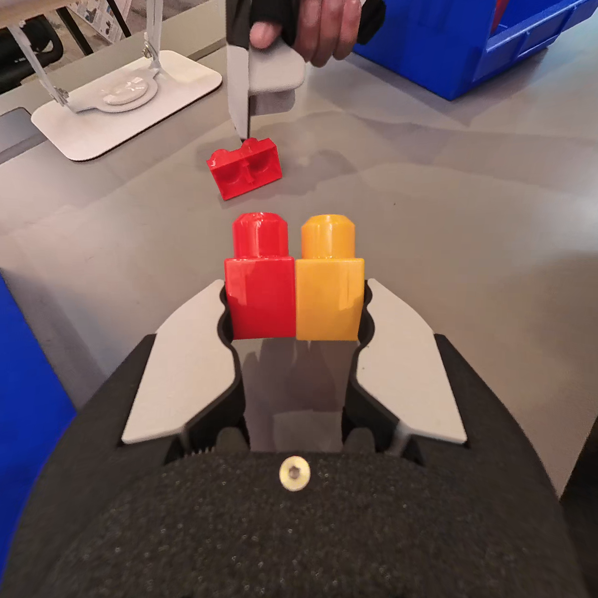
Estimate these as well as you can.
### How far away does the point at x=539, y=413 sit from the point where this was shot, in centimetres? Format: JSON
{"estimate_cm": 15.0}

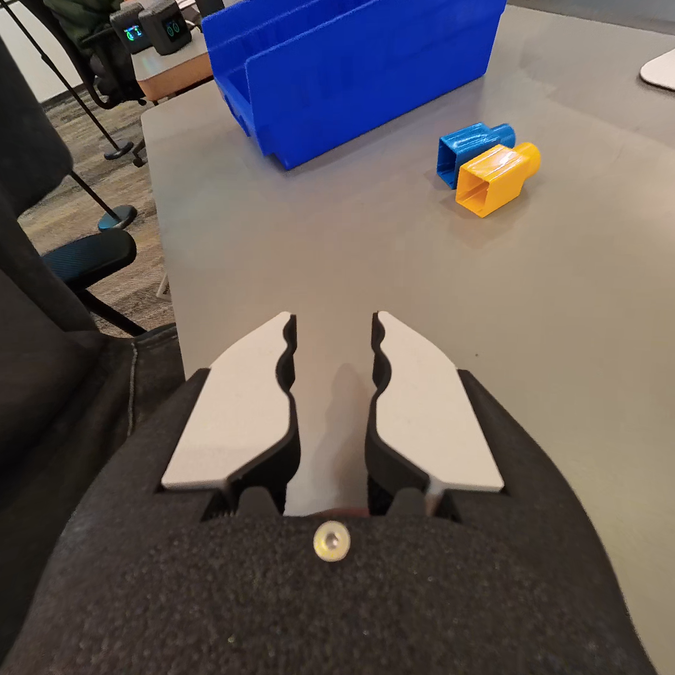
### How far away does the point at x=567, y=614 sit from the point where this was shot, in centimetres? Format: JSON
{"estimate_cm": 4.2}

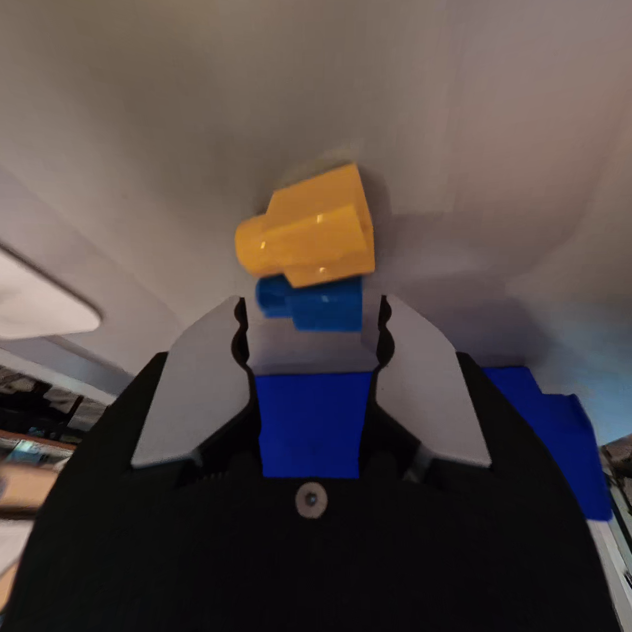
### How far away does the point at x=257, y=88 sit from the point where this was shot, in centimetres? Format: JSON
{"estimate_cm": 8.9}

